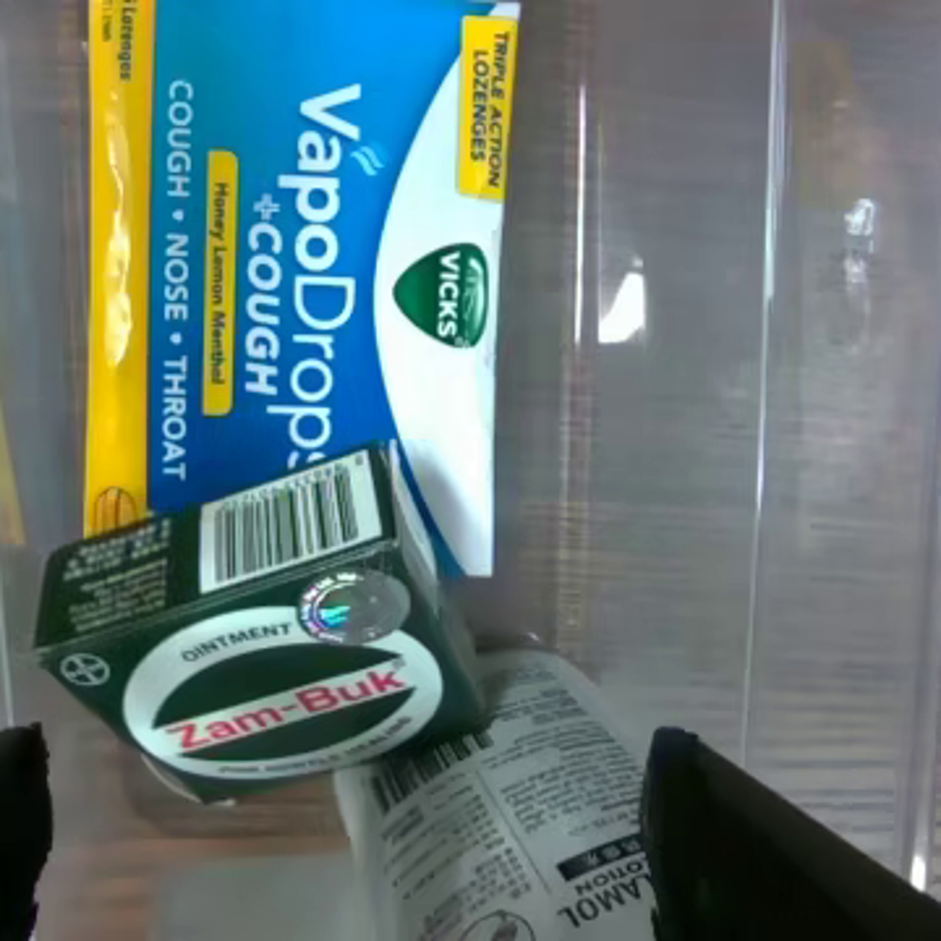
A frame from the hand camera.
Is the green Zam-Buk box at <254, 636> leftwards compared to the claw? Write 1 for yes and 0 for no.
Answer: 1
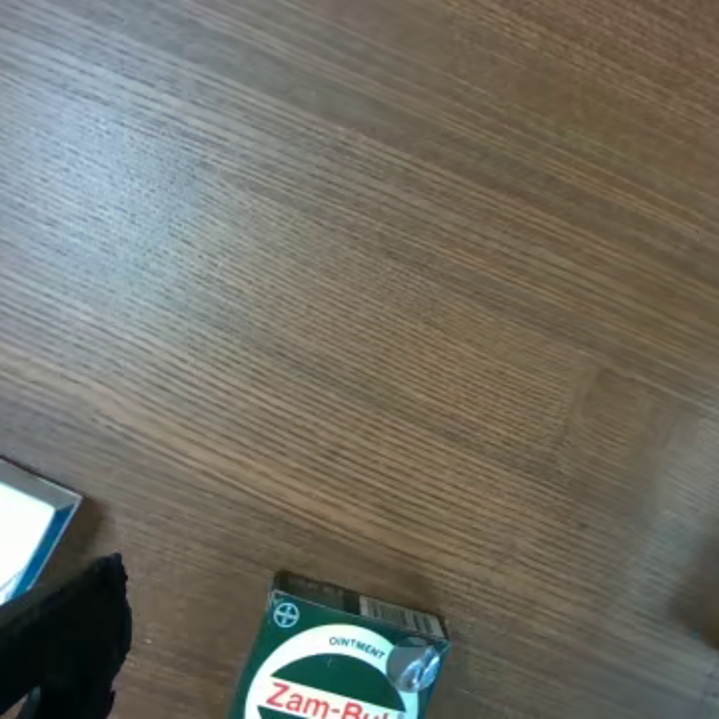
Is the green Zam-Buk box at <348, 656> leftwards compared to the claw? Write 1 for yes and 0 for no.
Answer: 1
